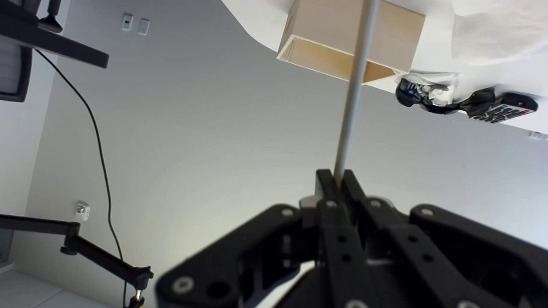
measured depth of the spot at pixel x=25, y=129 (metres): 2.76
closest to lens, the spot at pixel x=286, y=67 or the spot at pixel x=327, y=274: spot at pixel x=327, y=274
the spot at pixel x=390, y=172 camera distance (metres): 2.57
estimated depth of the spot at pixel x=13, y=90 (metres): 1.50
